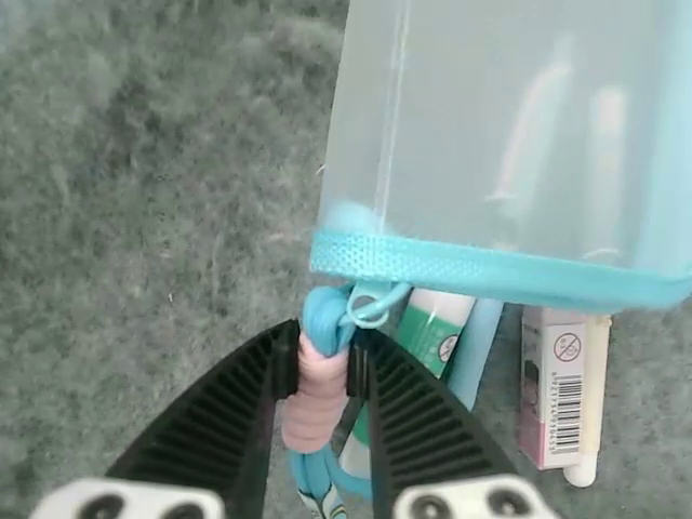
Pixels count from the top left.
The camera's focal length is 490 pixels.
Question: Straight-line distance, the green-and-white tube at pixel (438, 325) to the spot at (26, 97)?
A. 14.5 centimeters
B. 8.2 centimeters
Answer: A. 14.5 centimeters

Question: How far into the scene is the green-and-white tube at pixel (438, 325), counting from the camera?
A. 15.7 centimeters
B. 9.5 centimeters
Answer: A. 15.7 centimeters

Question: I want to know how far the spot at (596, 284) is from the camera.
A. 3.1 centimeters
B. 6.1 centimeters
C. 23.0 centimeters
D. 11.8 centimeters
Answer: D. 11.8 centimeters

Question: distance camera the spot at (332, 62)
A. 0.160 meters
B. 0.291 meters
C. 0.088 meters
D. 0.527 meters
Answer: A. 0.160 meters

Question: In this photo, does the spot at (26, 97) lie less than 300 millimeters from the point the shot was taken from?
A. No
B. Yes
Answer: B. Yes

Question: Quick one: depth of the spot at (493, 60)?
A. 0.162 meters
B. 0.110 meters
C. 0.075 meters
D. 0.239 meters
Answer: A. 0.162 meters

